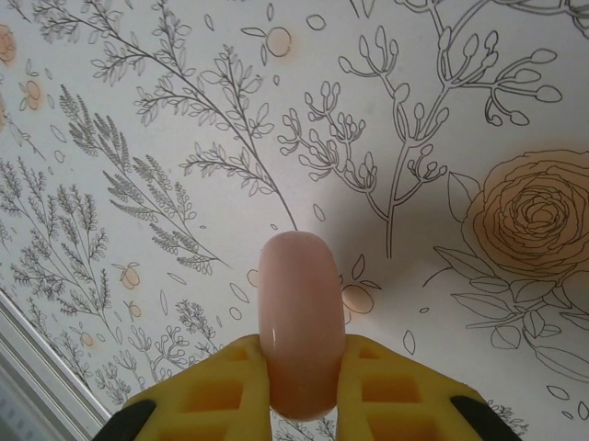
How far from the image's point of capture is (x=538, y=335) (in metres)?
0.113

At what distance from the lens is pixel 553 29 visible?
0.090 metres

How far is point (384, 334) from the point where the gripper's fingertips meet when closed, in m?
0.052

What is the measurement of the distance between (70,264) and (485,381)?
0.686 feet

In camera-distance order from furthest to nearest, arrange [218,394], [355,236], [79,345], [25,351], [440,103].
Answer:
[25,351]
[79,345]
[355,236]
[440,103]
[218,394]

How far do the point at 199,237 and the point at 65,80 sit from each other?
3.69 inches

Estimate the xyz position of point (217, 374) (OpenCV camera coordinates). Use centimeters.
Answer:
(-1.6, 3.1, 7.3)

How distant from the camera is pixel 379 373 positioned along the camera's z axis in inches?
2.82

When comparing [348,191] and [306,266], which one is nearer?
[306,266]

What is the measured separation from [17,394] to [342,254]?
0.982 ft

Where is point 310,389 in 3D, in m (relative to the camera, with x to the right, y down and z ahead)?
(0.003, 0.037, 0.078)

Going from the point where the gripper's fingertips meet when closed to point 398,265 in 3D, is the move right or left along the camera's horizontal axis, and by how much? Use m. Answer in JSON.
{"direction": "right", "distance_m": 0.034}

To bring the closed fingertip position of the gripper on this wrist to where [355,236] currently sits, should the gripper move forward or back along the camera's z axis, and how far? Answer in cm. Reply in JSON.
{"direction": "forward", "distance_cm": 3.4}

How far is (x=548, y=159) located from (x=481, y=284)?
42mm

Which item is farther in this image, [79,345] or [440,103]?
[79,345]

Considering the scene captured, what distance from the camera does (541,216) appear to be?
103 millimetres

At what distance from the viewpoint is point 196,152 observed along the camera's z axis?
0.470 feet

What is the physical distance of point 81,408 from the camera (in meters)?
0.242

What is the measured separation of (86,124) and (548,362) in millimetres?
204

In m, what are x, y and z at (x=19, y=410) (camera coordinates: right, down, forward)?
(-0.219, 0.150, 0.281)

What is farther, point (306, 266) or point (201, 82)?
point (201, 82)

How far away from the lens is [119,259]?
7.13 inches

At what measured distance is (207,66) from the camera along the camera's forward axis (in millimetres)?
130

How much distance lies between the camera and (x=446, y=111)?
0.342 ft

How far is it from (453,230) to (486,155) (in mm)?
25

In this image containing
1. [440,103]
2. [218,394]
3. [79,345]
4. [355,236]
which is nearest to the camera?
[218,394]

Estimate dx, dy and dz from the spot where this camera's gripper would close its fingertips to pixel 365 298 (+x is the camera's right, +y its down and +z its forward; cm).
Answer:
(2.4, -0.7, 3.9)
